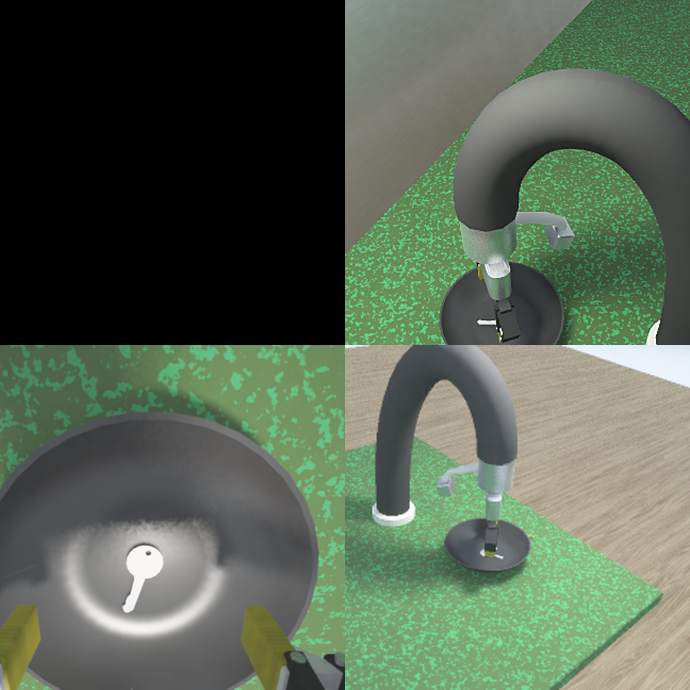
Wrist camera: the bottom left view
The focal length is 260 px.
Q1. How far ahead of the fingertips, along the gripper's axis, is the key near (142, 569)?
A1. 42 mm.

